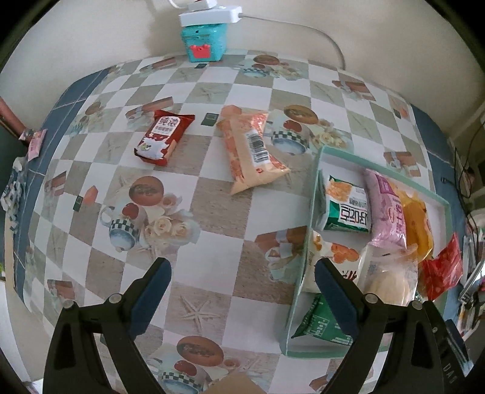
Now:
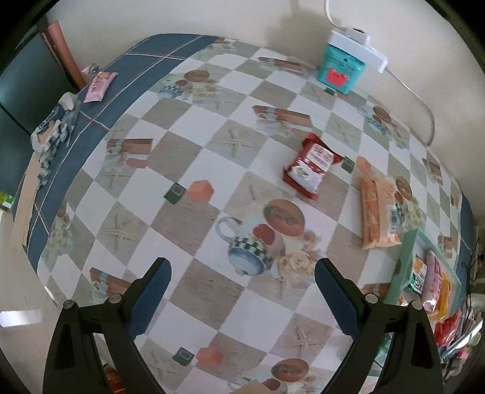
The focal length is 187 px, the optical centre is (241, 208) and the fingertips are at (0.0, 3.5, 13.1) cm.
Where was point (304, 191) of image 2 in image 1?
[154, 161]
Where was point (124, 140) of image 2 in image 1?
[52, 179]
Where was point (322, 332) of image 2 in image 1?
[216, 303]
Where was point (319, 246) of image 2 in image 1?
[181, 206]
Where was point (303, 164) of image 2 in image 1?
[147, 139]
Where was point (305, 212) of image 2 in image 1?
[163, 180]
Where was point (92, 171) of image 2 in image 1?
[38, 210]
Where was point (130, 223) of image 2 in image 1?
[59, 236]
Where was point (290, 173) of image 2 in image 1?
[137, 152]
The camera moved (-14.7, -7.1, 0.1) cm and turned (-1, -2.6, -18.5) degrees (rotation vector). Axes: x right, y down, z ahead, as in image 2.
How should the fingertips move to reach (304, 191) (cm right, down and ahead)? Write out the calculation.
In image 1: (154, 161)
Lens distortion: too large to triangulate
Depth: about 20.8 cm
Right of the camera: about 7.3 cm
Down from the camera: about -2.0 cm
Offset = (right, down, depth) - fingertips = (7.3, -2.0, 20.8) - (0.0, 3.5, 13.1) = (7.3, -5.5, 7.7) cm
Would the fingertips close on that exact spot? no
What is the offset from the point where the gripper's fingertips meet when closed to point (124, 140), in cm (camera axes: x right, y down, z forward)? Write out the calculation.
In image 1: (52, 179)
Lens distortion: too large to triangulate
Depth: about 23.4 cm
Right of the camera: about -18.1 cm
Down from the camera: about -10.5 cm
Offset = (right, down, depth) - fingertips = (-18.1, -10.5, 23.4) - (0.0, 3.5, 13.1) = (-18.1, -14.0, 10.3) cm
Would the fingertips close on that exact spot? no
